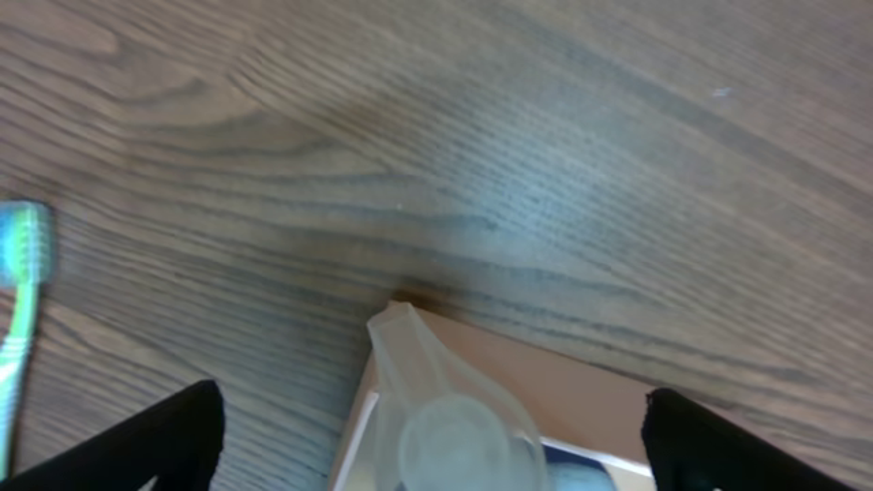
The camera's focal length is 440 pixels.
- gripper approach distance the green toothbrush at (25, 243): 9.8 centimeters
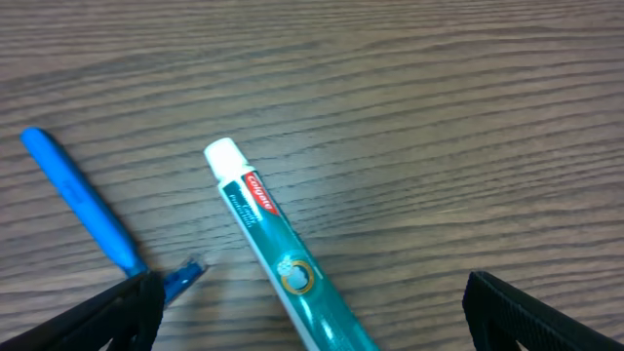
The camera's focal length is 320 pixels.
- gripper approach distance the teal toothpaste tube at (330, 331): 2.8 centimeters
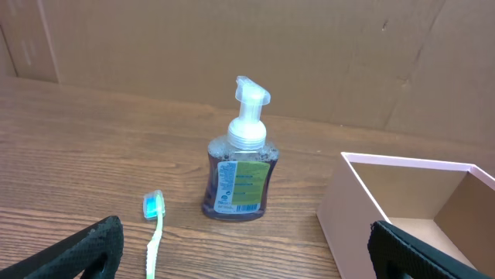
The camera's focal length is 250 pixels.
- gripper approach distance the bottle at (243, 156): 15.9 centimeters
